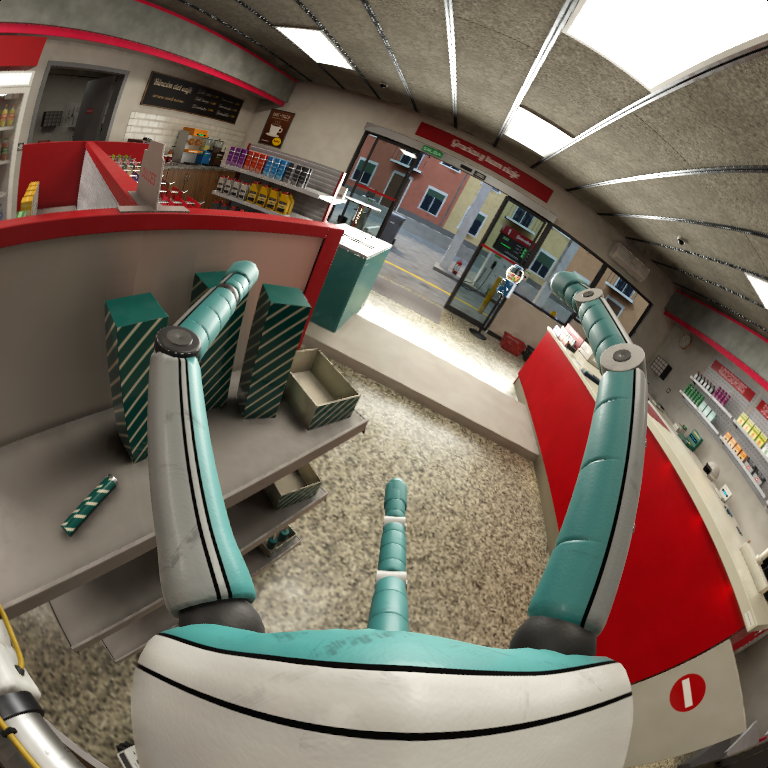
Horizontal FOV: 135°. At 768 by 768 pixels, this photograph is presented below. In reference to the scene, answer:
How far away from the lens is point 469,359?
4177 millimetres

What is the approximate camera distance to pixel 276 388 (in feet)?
2.069

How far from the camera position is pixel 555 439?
2.621m

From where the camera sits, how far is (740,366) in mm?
2500

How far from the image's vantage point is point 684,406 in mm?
3725

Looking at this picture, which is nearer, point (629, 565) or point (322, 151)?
point (629, 565)

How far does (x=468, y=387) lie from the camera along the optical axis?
3264mm

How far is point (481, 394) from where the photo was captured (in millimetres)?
3273

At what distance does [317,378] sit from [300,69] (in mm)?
5618

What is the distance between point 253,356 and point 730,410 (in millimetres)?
5611

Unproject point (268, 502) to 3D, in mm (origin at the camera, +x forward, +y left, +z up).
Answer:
(871, 337, -346)

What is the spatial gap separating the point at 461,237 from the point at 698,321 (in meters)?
6.219

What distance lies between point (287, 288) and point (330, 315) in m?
2.358

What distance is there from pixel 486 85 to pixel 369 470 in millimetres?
3537

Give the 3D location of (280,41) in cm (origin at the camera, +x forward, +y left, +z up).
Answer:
(225.1, 126.3, 417.9)

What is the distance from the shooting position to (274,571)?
4.042 ft

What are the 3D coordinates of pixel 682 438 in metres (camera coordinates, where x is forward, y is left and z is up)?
(3.238, -4.256, -0.777)

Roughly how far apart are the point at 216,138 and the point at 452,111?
390.1 cm

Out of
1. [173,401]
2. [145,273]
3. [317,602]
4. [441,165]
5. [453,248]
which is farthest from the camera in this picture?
[441,165]

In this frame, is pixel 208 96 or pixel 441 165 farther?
pixel 441 165

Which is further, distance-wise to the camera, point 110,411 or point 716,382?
point 716,382

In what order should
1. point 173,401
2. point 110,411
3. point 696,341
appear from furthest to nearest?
point 696,341 > point 110,411 > point 173,401

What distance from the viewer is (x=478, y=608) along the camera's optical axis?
1449 millimetres
